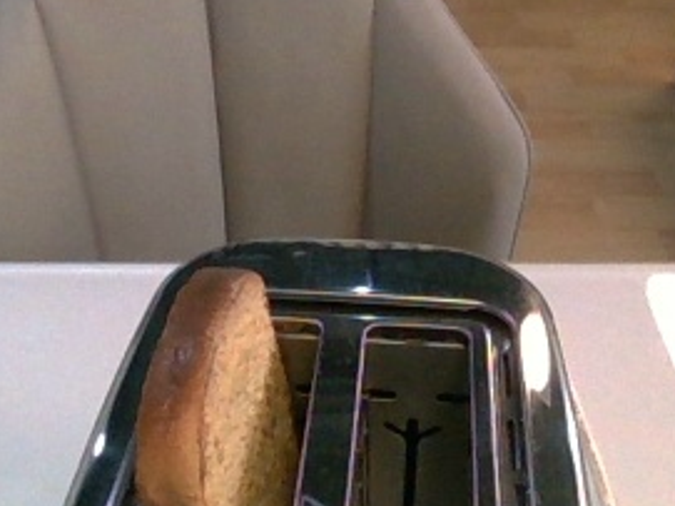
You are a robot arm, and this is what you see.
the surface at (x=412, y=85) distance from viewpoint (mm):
864
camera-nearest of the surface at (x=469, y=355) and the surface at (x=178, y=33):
surface at (x=469, y=355)
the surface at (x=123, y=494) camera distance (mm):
289
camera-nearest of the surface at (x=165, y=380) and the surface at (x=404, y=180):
surface at (x=165, y=380)
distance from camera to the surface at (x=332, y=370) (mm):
332
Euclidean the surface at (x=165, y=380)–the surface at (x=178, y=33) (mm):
641
